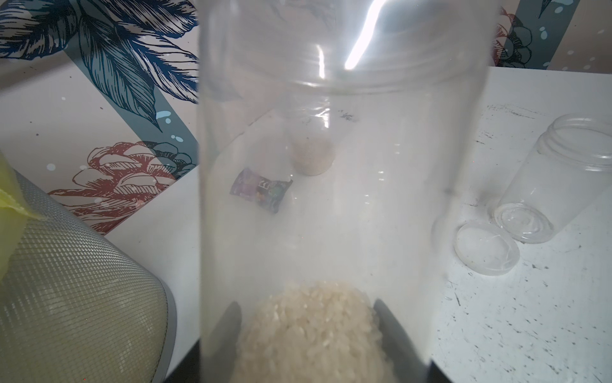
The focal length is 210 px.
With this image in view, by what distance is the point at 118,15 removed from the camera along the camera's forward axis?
35.7cm

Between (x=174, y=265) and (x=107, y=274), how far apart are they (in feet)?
0.36

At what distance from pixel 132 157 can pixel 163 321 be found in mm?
330

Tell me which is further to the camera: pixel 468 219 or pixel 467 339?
pixel 468 219

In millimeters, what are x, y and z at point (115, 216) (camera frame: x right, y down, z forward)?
(-389, 57, 443)

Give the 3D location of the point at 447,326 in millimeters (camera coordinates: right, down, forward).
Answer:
(139, 127, 209)

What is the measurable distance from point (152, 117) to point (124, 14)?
158mm

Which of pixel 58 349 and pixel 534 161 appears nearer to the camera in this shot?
pixel 58 349

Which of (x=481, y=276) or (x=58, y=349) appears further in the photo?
(x=481, y=276)

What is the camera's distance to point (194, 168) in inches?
20.59

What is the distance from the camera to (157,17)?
391 mm

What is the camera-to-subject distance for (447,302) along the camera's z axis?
222 millimetres

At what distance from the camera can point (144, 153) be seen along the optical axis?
44.6 centimetres

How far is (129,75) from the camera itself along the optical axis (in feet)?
1.28

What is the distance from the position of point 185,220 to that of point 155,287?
0.427ft

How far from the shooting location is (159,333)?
0.24 meters

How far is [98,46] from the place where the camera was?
35.3 cm
